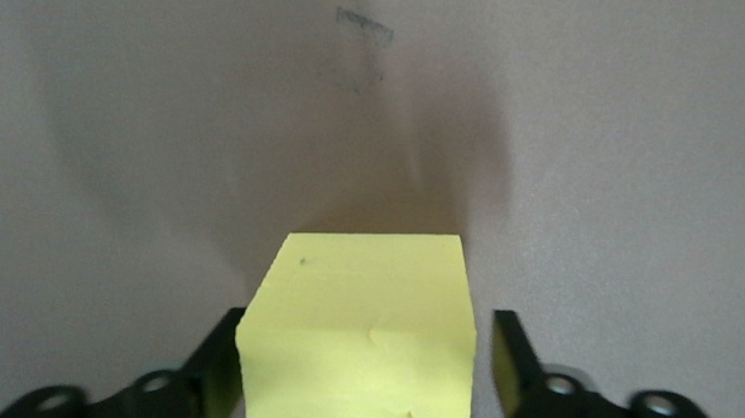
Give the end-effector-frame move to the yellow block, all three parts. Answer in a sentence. The move that takes the tool tip to the yellow block, in its own frame, is 0.0 inches to the left, 1.0 inches up and 1.9 inches back.
